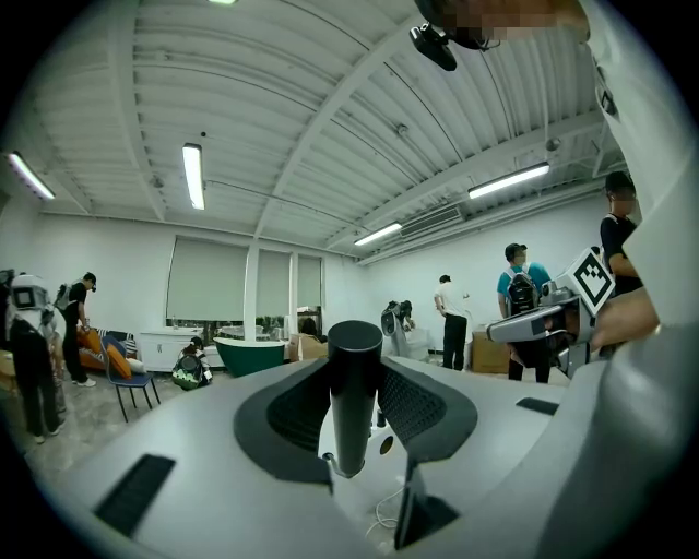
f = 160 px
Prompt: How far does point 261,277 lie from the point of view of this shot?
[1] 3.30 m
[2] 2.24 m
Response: 1

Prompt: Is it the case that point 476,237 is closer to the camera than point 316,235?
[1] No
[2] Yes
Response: 2

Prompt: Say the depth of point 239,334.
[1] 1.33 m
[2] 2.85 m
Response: 2

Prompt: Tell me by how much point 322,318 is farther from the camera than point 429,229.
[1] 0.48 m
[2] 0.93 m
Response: 2

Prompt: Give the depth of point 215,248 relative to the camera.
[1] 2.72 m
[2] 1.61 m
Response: 1

